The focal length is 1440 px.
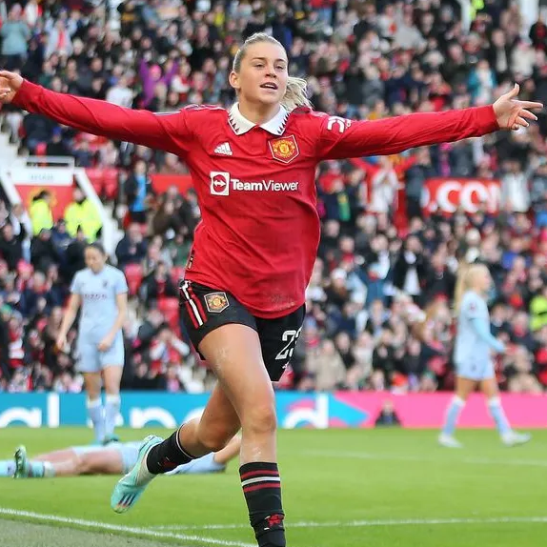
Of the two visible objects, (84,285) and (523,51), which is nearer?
(84,285)

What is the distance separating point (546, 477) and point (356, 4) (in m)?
17.3

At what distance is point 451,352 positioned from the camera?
23093 millimetres

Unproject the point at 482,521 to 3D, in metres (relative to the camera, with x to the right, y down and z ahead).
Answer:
(1.39, 1.65, 9.58)

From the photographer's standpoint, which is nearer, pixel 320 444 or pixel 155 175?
pixel 320 444

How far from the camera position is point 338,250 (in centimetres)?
2380

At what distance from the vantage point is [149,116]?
6958mm

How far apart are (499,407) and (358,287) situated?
19.8 ft

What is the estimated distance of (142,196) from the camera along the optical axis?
23.4 m

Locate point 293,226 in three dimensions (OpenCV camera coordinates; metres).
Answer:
(0.10, -0.23, 6.96)

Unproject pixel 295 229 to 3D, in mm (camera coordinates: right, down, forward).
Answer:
(108, -215, 6973)

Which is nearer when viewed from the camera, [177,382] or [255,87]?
[255,87]

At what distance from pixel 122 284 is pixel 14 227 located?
6.98m

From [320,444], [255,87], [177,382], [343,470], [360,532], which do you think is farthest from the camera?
[177,382]

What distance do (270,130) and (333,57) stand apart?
20577 millimetres

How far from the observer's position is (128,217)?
23.4 metres

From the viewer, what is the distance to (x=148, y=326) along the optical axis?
846 inches

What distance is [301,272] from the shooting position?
7.05 m

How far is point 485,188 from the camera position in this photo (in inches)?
1030

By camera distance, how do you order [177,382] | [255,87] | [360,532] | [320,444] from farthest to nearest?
[177,382], [320,444], [360,532], [255,87]

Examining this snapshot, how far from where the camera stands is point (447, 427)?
17796 mm

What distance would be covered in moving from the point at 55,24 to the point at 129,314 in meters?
6.06

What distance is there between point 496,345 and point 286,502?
7.45 meters
